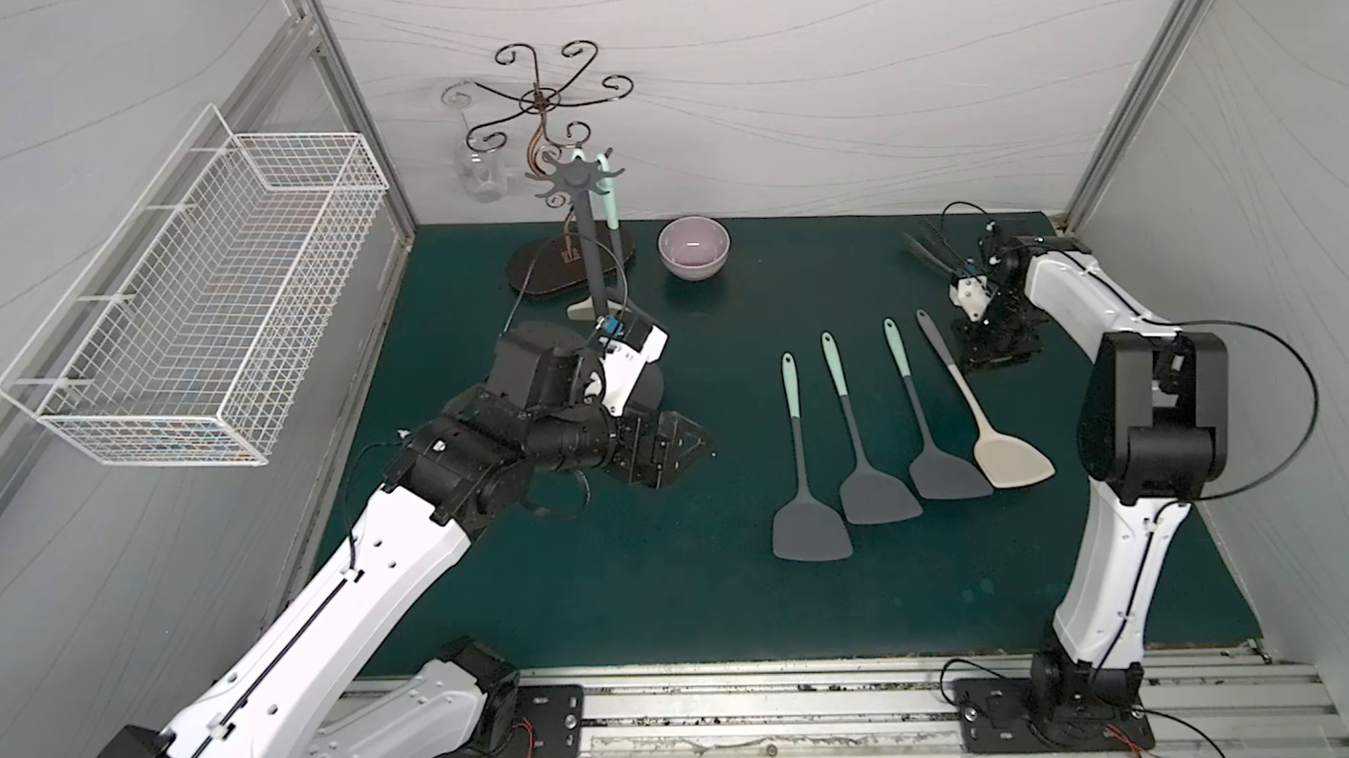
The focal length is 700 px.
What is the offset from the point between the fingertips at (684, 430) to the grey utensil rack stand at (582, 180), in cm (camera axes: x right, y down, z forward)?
-10.4, -25.6, 0.8
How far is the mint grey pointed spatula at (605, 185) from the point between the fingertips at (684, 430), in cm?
27.4
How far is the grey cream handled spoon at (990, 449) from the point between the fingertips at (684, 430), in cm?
48.3
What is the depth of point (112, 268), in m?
0.637
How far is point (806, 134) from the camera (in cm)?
118.9
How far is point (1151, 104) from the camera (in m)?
1.054
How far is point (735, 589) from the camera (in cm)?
85.1
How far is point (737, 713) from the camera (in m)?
0.764
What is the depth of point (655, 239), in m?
1.134
